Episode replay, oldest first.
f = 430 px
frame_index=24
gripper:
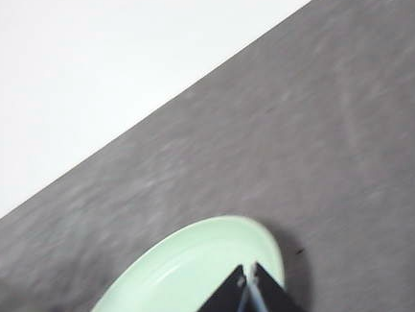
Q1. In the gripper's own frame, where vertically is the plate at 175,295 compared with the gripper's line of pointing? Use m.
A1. 0.136 meters down.

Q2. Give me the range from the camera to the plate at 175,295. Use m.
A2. 0.356 meters.

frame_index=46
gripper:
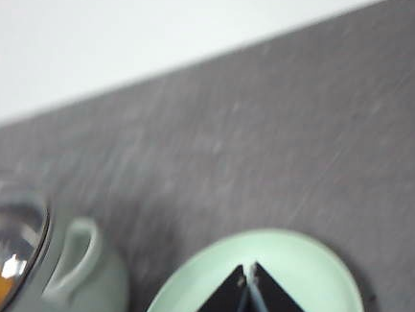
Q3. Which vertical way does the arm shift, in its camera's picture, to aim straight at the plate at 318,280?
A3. Down.

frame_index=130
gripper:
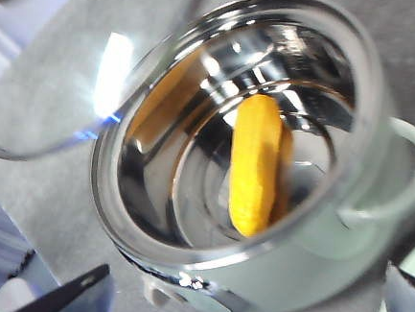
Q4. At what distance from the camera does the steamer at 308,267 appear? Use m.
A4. 0.294 meters.

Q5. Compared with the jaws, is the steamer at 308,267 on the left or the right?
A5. Right.

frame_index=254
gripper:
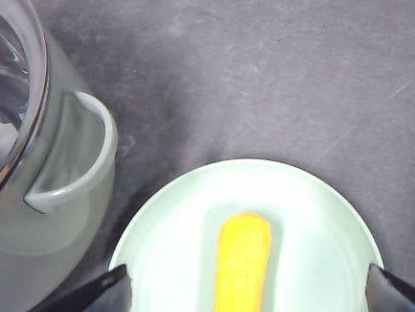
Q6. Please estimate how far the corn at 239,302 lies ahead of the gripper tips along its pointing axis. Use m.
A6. 0.131 meters.

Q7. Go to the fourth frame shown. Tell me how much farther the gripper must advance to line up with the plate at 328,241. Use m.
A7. 0.188 meters.

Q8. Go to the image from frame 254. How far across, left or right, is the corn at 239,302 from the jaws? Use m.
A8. 0.006 meters left.

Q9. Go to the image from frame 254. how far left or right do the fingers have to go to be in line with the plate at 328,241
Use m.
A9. 0.063 meters right.

